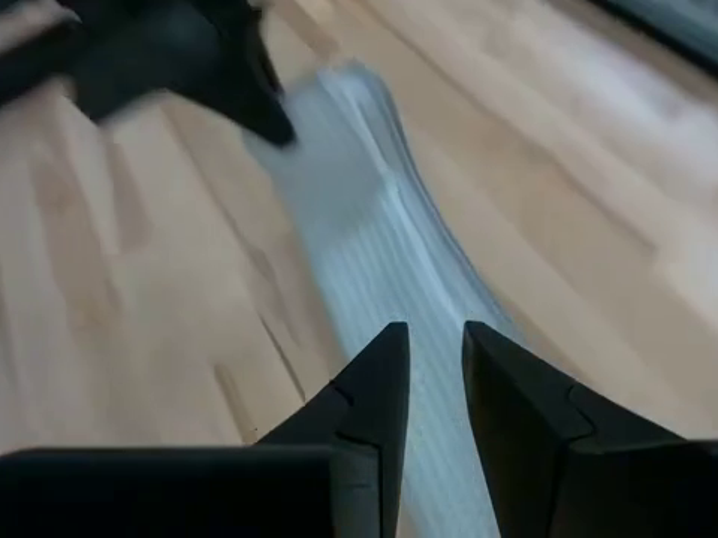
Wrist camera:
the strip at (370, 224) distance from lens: 345 millimeters
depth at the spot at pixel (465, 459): 262 millimeters
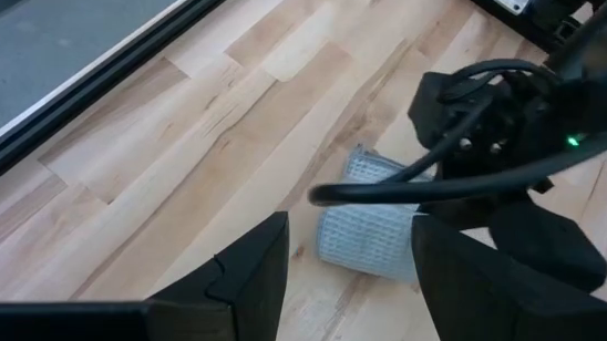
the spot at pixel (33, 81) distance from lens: 1285 millimeters
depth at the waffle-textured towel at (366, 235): 337 millimeters
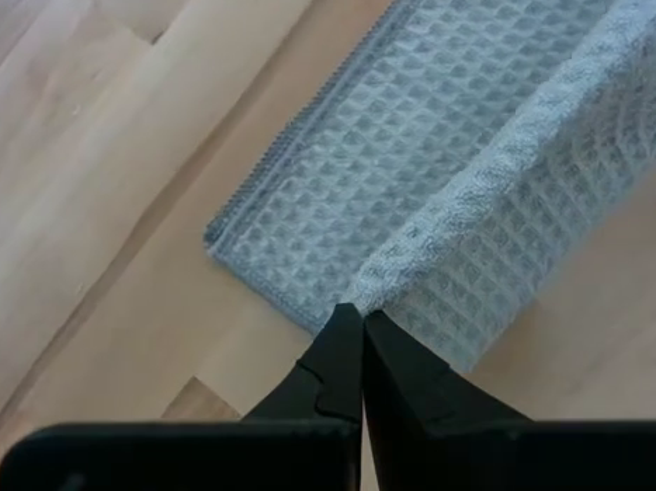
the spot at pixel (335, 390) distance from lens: 67 millimeters
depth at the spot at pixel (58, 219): 167 millimeters
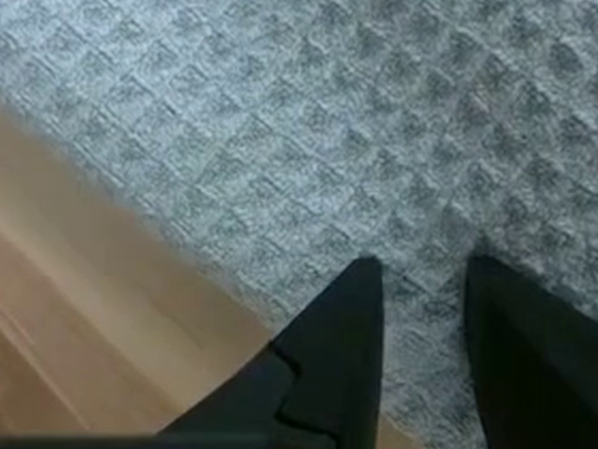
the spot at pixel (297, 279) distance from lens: 111 millimeters
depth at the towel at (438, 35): 106 millimeters
